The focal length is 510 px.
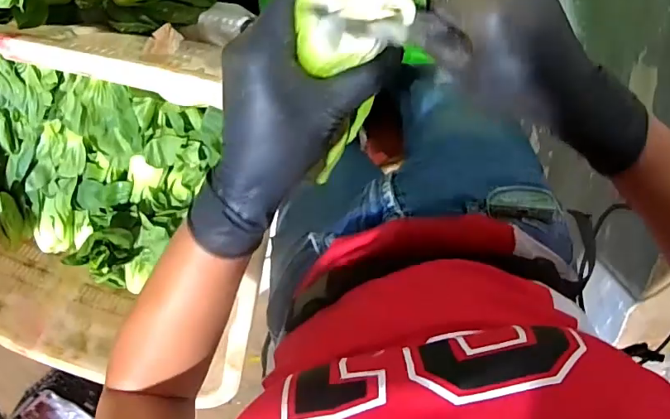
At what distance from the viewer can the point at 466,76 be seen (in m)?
0.268

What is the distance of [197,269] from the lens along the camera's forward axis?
0.978 feet

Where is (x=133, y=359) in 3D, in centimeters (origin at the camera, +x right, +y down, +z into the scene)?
(-13.6, 10.7, 32.2)

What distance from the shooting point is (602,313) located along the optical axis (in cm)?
61.6

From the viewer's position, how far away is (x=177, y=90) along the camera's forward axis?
0.455 metres

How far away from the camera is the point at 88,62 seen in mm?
451

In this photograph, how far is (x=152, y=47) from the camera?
473 millimetres

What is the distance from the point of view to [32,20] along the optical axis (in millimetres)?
586

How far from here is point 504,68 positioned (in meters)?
0.255

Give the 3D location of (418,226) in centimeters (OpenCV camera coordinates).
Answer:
(6.5, 1.4, 39.3)

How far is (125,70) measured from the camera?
44.9 cm
